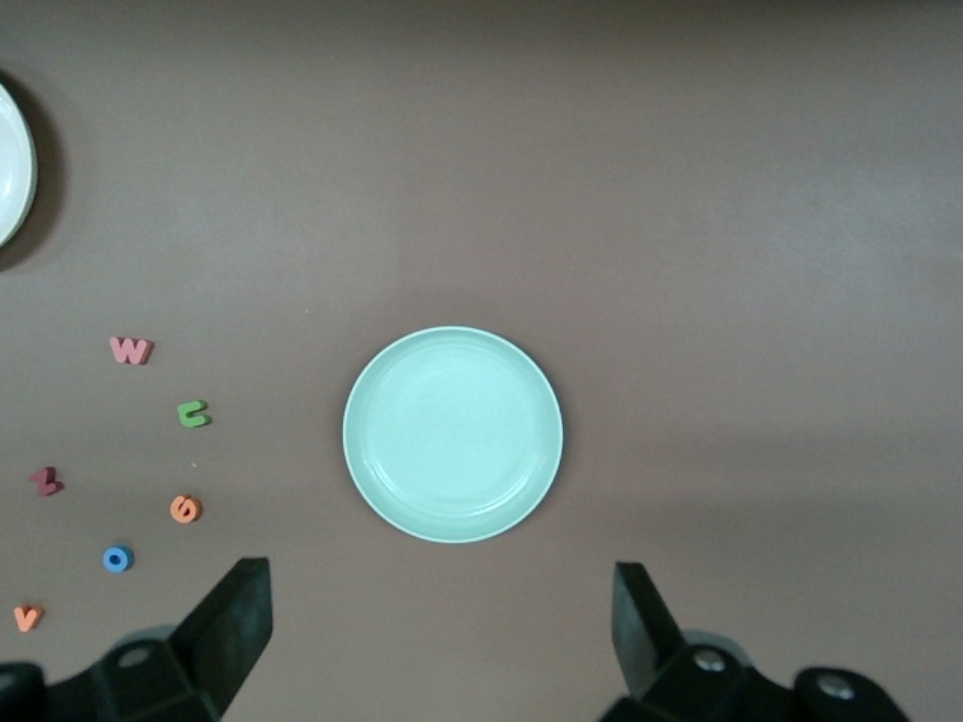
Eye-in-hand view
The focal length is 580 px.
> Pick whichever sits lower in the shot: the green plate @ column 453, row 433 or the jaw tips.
the jaw tips
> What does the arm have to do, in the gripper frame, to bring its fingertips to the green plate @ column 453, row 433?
1.5 cm to the left / 5.0 cm down / 37.7 cm forward
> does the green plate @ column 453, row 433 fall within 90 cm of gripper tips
yes
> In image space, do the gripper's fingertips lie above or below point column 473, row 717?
above
